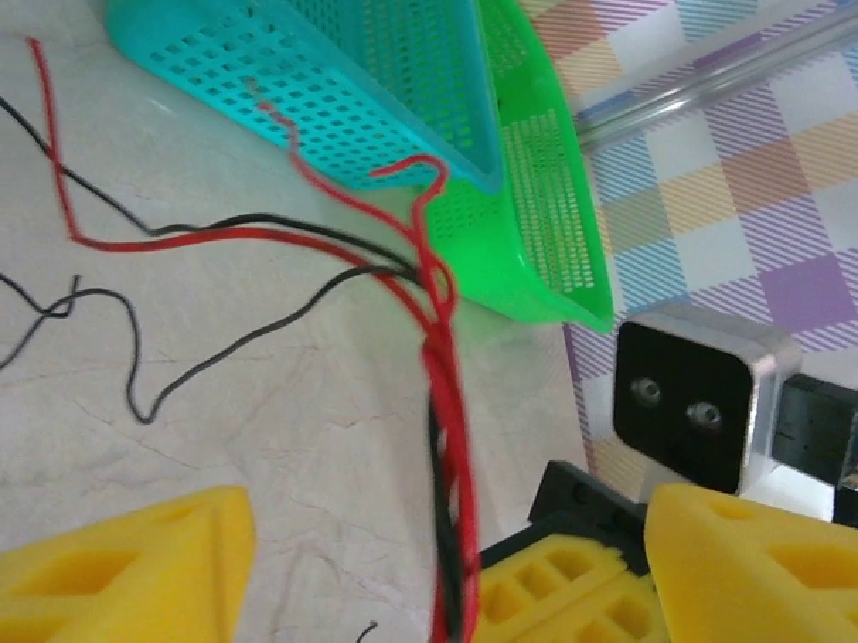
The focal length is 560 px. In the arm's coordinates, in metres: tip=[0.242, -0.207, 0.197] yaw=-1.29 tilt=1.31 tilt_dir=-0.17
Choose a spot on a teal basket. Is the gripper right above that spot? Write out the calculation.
Teal basket: pixel (365, 51)
Spot straight below the gripper: left of the image
Gap right in the image ≈ 0.107 m
Gap up in the image ≈ 0.410 m
Image right, in the arm's axes = (cos(yaw), sin(yaw)) = (cos(-1.29), sin(-1.29)) = (0.277, -0.961)
Image up, in the arm's axes = (-sin(yaw), cos(yaw)) = (0.961, 0.277)
Move = gap right × image right + gap up × image up = 0.107 × (0.277, -0.961) + 0.410 × (0.961, 0.277) = (0.424, 0.011) m
New position = tip + move = (0.242, -0.207) + (0.424, 0.011) = (0.666, -0.196) m
Distance to move = √(0.424² + 0.011²) = 0.424 m
Lined up (within 0.02 m)? 0.424 ≥ 0.02, so no
